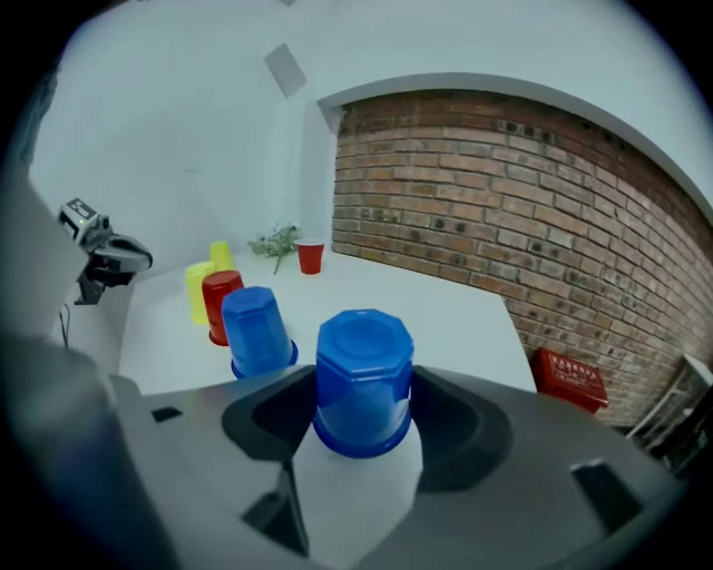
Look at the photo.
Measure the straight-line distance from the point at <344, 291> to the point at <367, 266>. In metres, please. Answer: Just about 0.179 metres.
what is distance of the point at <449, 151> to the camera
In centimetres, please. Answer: It's 47.5 centimetres away.
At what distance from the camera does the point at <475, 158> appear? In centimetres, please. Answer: Close to 44.1 centimetres.
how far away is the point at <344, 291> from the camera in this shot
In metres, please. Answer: It's about 0.330 metres away.
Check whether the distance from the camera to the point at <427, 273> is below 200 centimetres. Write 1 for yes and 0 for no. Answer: 1
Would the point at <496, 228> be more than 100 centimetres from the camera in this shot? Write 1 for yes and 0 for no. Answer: 0
